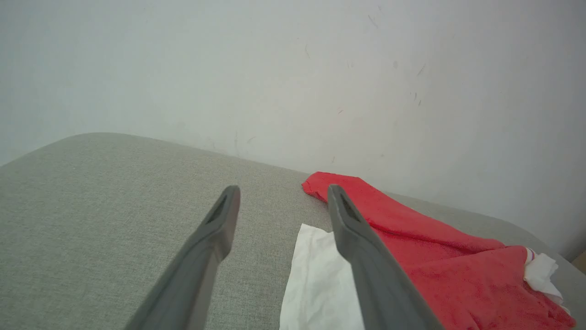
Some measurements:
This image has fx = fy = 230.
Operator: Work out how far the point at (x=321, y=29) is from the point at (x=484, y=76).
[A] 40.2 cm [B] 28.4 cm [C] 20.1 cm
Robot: A
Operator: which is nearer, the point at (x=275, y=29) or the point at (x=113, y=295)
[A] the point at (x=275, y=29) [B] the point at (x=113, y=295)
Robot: B
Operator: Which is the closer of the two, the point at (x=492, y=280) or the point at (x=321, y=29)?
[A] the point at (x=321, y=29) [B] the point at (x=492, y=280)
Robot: B
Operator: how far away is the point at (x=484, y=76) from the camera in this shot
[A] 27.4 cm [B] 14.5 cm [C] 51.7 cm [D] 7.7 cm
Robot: C
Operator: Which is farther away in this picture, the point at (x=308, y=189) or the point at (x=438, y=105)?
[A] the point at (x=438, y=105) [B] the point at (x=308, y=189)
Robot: A
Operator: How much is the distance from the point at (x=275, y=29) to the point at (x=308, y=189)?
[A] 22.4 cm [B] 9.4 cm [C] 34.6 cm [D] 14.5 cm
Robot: C
